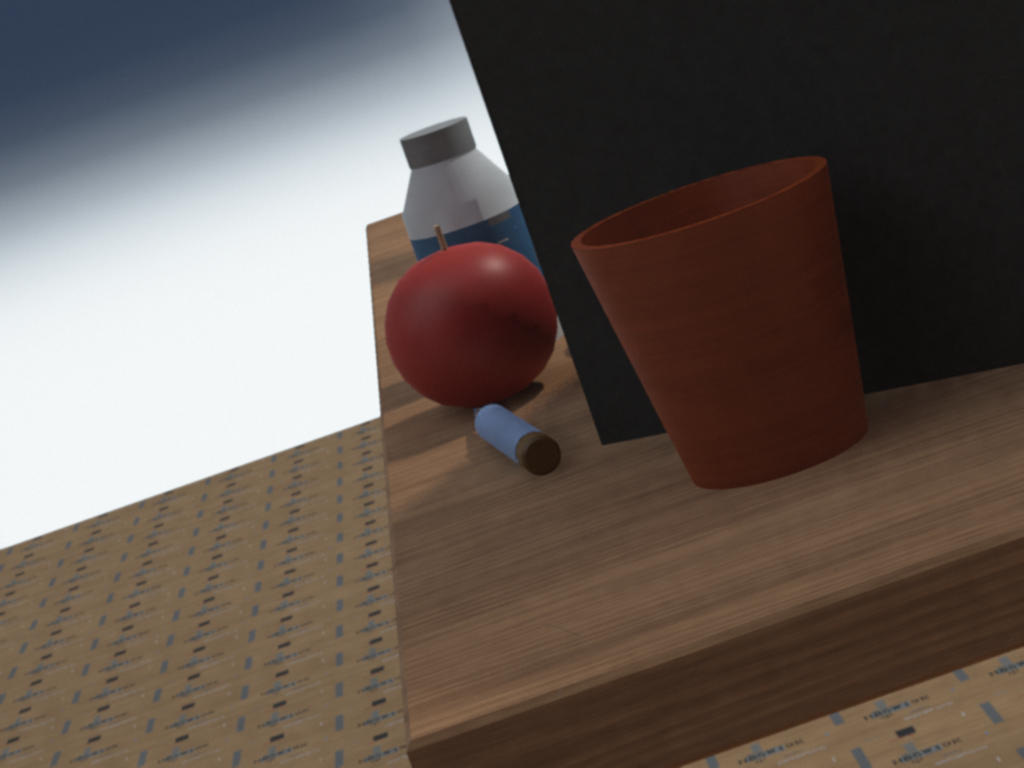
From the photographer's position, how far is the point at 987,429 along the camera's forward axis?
711 millimetres

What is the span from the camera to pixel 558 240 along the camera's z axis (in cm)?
82.8

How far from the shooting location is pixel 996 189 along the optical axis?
75.2cm

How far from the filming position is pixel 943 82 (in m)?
0.75

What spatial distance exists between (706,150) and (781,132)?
27mm

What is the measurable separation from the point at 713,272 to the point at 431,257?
0.879 feet

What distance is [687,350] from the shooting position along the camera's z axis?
0.72 m

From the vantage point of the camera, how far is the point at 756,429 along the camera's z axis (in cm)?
72.9

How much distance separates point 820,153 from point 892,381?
7.6 centimetres

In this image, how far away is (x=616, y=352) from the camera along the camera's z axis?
0.83m

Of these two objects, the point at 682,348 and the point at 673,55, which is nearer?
the point at 682,348

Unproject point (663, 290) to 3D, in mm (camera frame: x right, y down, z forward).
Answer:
(44, -27, 717)

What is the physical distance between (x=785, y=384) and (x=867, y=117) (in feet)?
0.31

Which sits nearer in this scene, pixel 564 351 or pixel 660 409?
pixel 660 409

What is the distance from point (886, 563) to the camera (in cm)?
62.7

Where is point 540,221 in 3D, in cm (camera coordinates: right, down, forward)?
(0.9, -5.4, 82.9)

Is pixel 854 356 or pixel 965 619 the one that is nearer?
pixel 965 619

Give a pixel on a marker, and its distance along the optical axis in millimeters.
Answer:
[517,439], 842 millimeters
